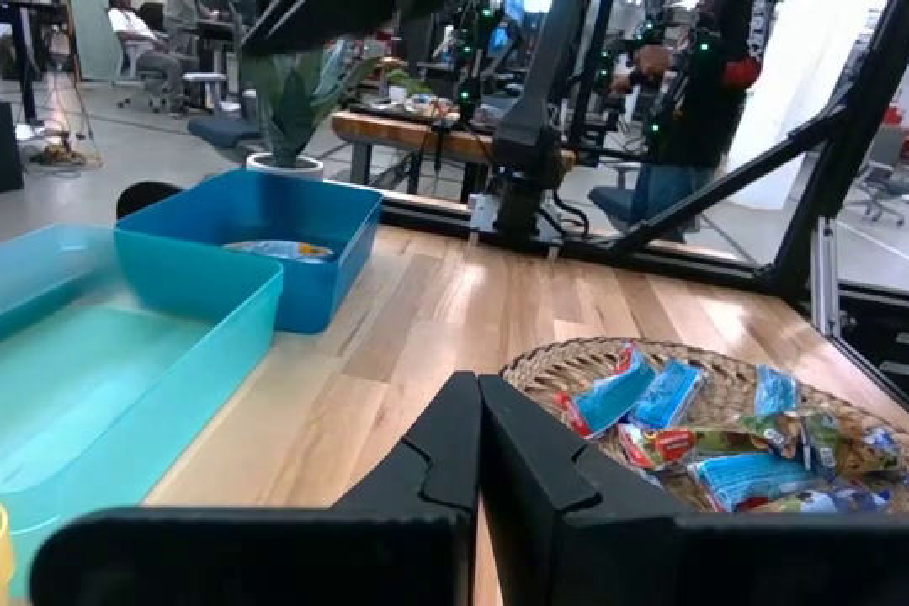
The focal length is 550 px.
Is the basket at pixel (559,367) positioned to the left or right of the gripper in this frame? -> right
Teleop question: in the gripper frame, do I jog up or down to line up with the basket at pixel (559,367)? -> down
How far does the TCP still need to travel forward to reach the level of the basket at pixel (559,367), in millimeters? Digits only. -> 318
